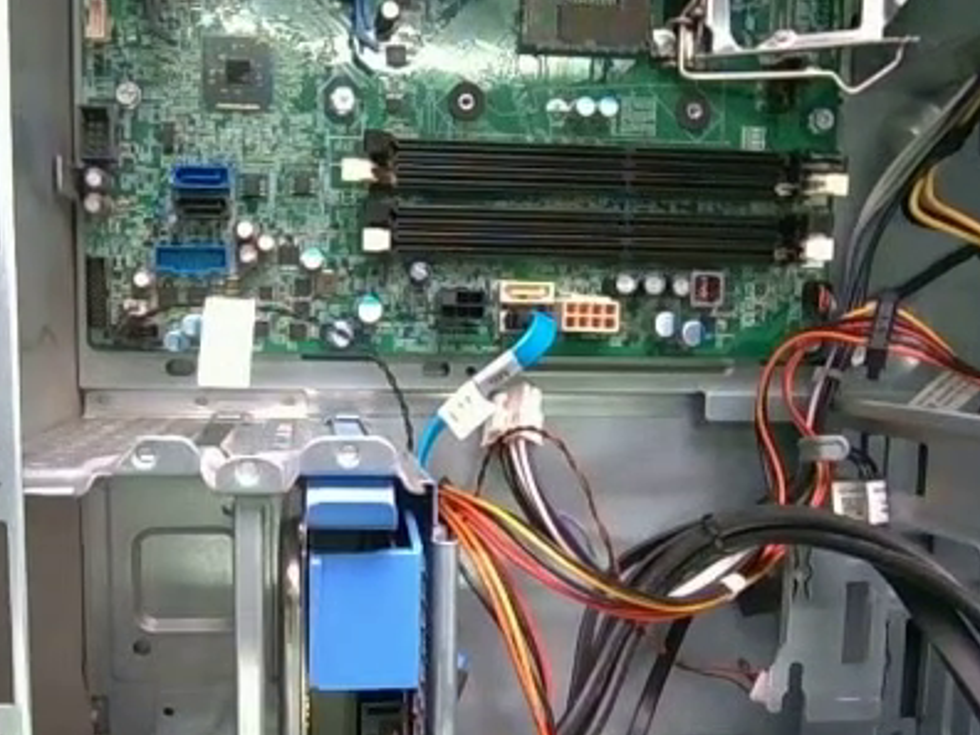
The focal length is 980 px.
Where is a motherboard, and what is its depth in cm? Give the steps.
Position in the image: (389, 110)
Edges: (80, 95), (837, 95)
Span in the image = 837 - 80 = 757 px
Actual span: about 24.4 cm
Distance from the camera = focal length * actual span / span in the image = 980 * 24.4 / 757 = 31.6 cm
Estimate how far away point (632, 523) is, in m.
0.346
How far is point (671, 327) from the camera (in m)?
0.319
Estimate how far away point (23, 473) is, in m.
0.167
